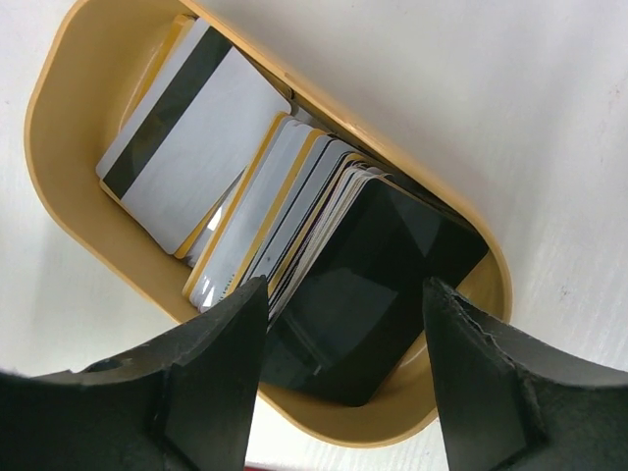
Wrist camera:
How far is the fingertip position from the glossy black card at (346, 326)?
15 millimeters

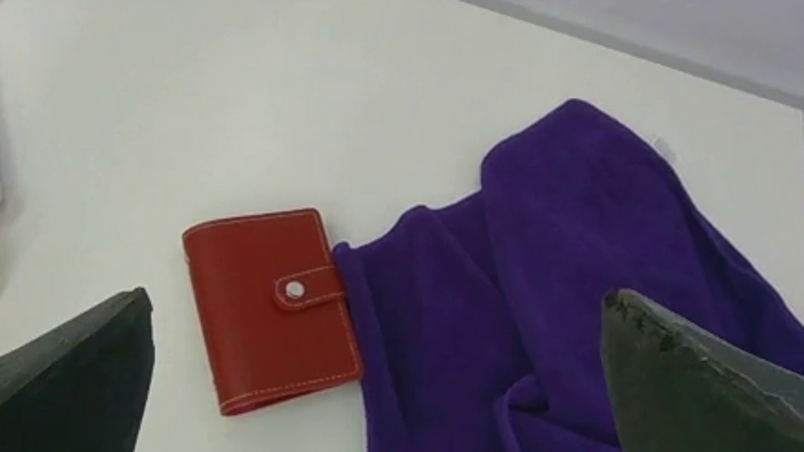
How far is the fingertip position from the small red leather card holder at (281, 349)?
261 millimeters

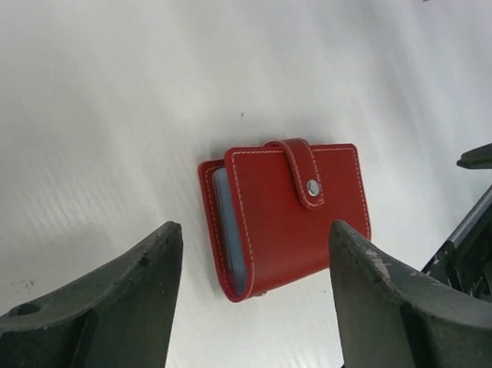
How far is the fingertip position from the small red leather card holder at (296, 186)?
76 millimeters

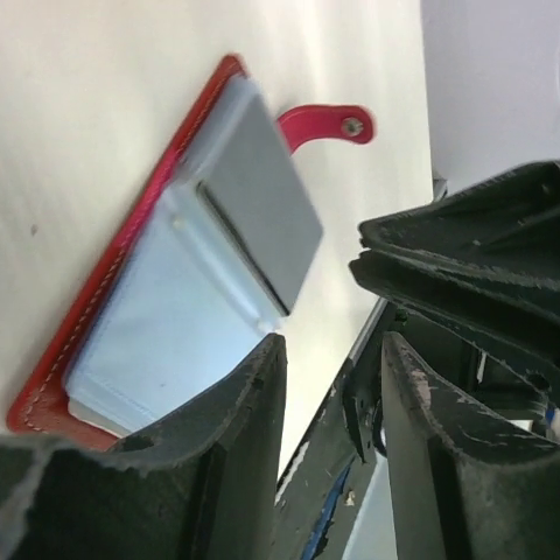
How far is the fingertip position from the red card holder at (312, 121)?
138 millimeters

